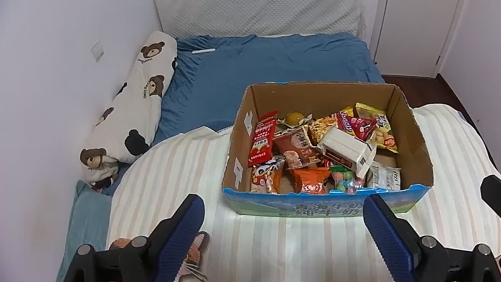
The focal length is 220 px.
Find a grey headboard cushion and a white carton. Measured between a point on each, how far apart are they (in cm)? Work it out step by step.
Grey headboard cushion: at (259, 5), depth ~ 152.2 cm
White carton: at (347, 149), depth ~ 37.2 cm
Offset across the image ~ 108.4 cm
Depth offset = 152.2 - 37.2 = 115.0 cm
Distance = sqrt(offset across the image**2 + depth offset**2) = sqrt(108.4**2 + 115.0**2) = 158.0 cm
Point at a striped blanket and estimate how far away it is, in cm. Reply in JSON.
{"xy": [317, 249], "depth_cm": 33.4}
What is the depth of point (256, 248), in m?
0.339
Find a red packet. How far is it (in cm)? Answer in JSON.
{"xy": [261, 140], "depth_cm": 45.4}
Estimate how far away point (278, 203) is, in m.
0.318
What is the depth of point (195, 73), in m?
1.329
